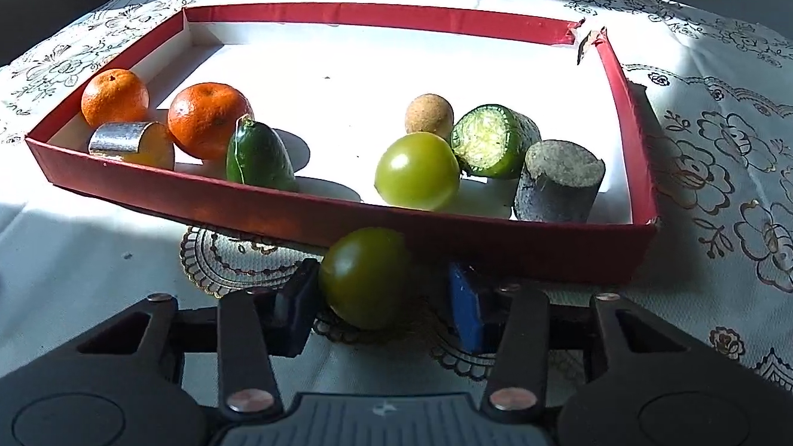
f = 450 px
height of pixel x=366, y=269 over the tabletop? 0.041 m
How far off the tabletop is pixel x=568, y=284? 0.000 m
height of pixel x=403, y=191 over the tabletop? 0.022 m
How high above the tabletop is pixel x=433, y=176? 0.026 m
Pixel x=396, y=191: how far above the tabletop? 0.021 m
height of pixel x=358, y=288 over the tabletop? 0.038 m
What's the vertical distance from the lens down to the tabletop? 0.142 m
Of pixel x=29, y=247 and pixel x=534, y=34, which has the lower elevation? Pixel x=29, y=247
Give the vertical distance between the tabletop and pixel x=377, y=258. 0.043 m
